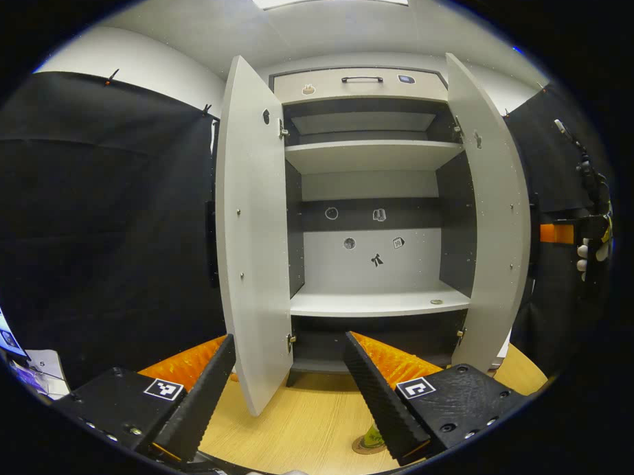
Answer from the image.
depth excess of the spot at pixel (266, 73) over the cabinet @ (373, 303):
0.968 m
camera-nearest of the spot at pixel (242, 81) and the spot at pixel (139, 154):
the spot at pixel (242, 81)
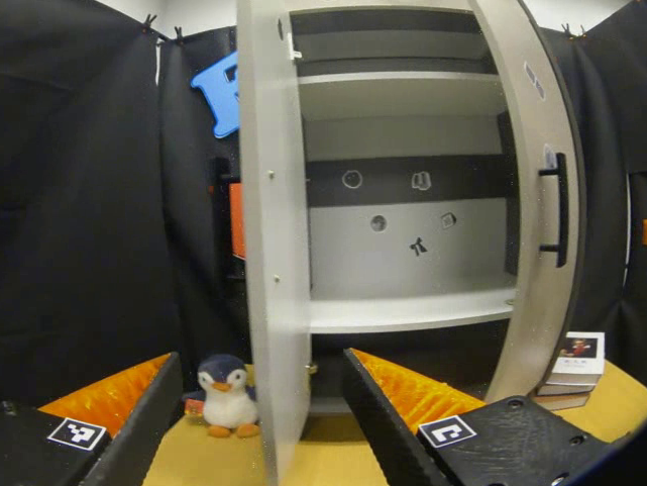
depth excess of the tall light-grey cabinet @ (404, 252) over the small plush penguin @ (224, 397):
0.126 m
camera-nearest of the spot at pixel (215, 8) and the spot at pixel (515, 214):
the spot at pixel (515, 214)
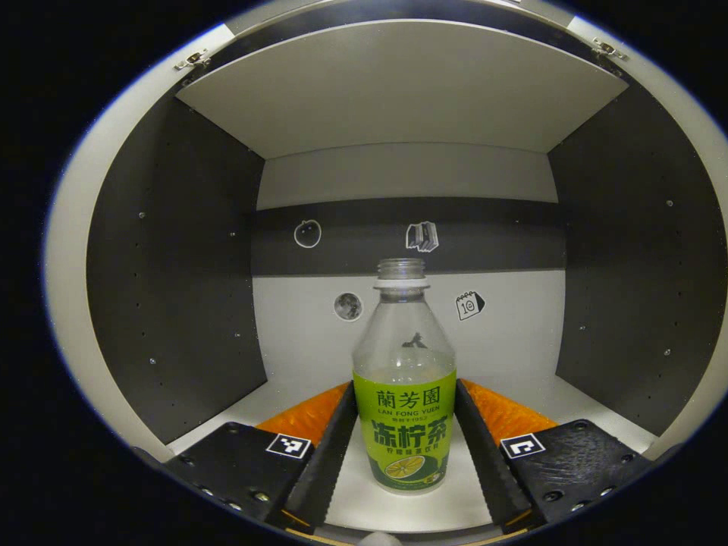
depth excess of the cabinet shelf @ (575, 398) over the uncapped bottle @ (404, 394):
0.091 m
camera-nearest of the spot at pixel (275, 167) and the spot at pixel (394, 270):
the spot at pixel (394, 270)
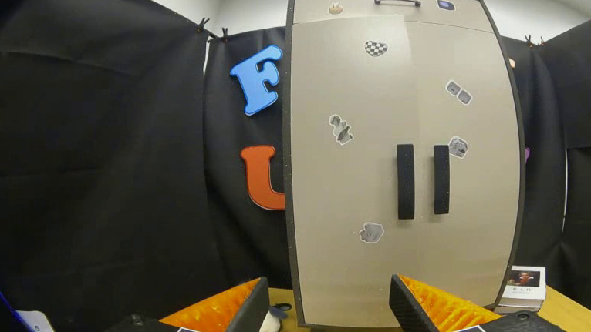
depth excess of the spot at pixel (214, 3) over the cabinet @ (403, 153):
1.196 m
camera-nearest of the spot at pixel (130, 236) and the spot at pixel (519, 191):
the spot at pixel (519, 191)
